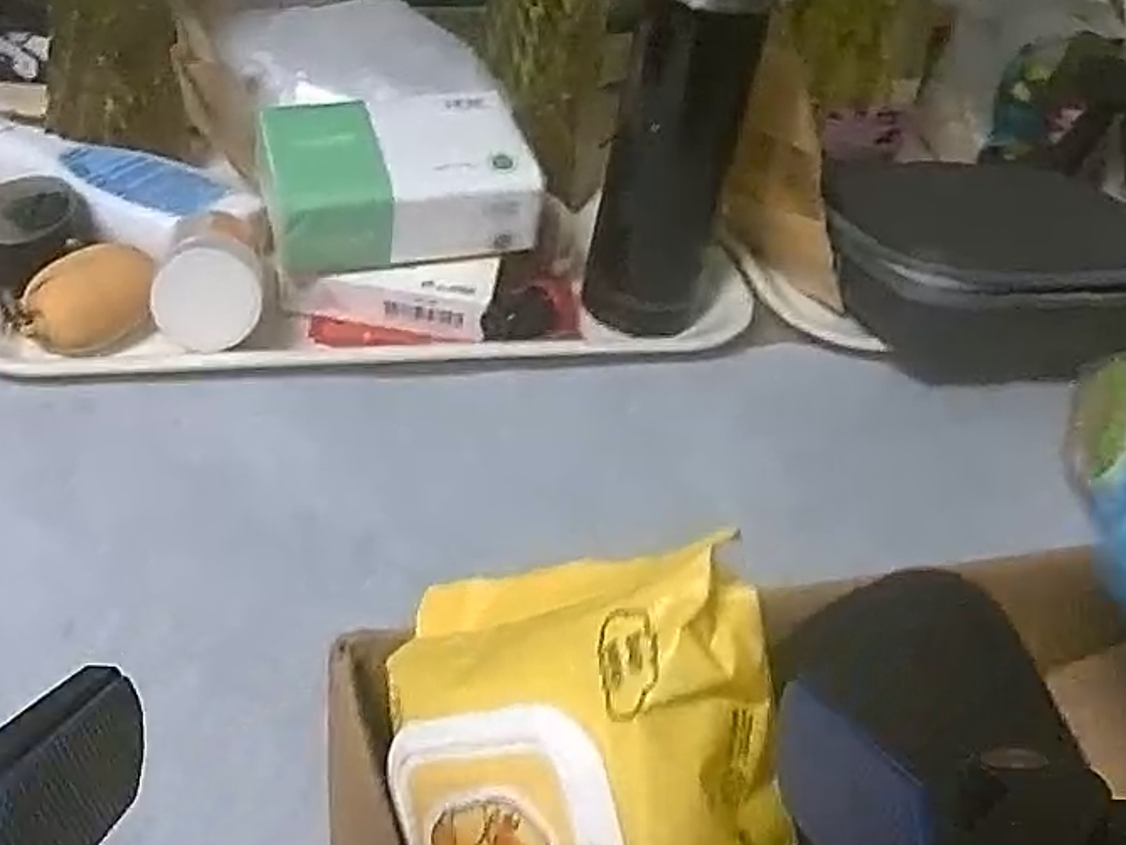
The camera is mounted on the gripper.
The box at (430, 174) and the yellow wipes pack at (598, 835): which one is nearer to the camera? Format: JSON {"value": "yellow wipes pack"}
How long is the box at (430, 174), measured along its longest visible side? I need it in cm. Format: JSON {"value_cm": 13.3}
